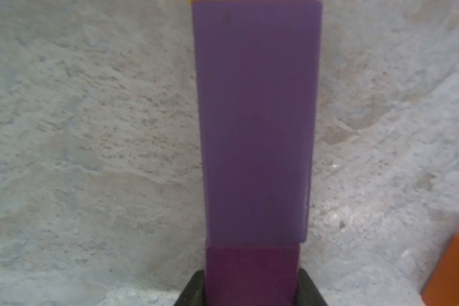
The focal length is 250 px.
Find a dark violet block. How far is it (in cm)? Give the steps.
Location: (250, 280)
Edges: (205, 296), (295, 295)
Apparent span = sqrt((295 - 205)**2 + (296 - 295)**2) = 90 px
Actual span ~ 2.8 cm
Depth = focal length * actual span / apparent span = 250 * 2.8 / 90 = 7.8 cm
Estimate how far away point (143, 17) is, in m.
0.068
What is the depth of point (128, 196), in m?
0.083
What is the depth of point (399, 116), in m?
0.075
